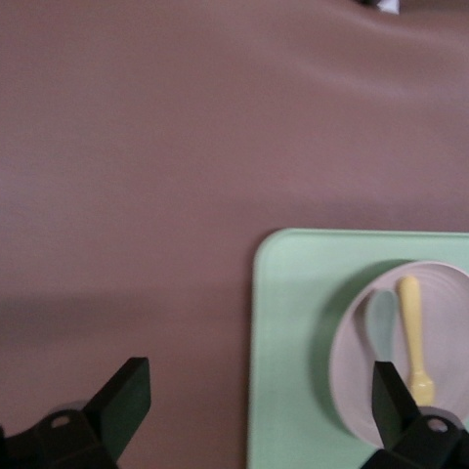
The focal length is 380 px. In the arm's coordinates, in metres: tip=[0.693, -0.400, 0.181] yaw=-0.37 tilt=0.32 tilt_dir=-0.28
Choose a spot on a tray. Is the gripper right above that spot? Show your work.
Tray: at (309, 271)
Spot straight below the gripper: (211, 298)
Offset right in the picture ≈ 0.092 m
Offset up in the picture ≈ 0.021 m
Picture right, in the arm's axes = (cos(yaw), sin(yaw)) = (cos(-0.37), sin(-0.37)) = (0.932, -0.362)
Picture up, in the arm's axes = (-sin(yaw), cos(yaw)) = (0.362, 0.932)
Move = offset right × picture right + offset up × picture up = 0.092 × (0.932, -0.362) + 0.021 × (0.362, 0.932) = (0.093, -0.014) m
New position = tip + move = (0.693, -0.400) + (0.093, -0.014) = (0.786, -0.414) m
Length of the move = √(0.093² + (-0.014)²) = 0.094 m
Lined up (within 0.02 m)? 0.094 ≥ 0.02, so no
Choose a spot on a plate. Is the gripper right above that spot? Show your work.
Plate: at (456, 310)
Spot straight below the gripper: (211, 298)
Offset right in the picture ≈ 0.254 m
Offset up in the picture ≈ -0.030 m
Picture right, in the arm's axes = (cos(yaw), sin(yaw)) = (cos(-0.37), sin(-0.37)) = (0.932, -0.362)
Picture up, in the arm's axes = (-sin(yaw), cos(yaw)) = (0.362, 0.932)
Move = offset right × picture right + offset up × picture up = 0.254 × (0.932, -0.362) + (-0.030) × (0.362, 0.932) = (0.226, -0.120) m
New position = tip + move = (0.693, -0.400) + (0.226, -0.120) = (0.919, -0.520) m
Length of the move = √(0.226² + (-0.120)²) = 0.256 m
Lined up (within 0.02 m)? 0.256 ≥ 0.02, so no
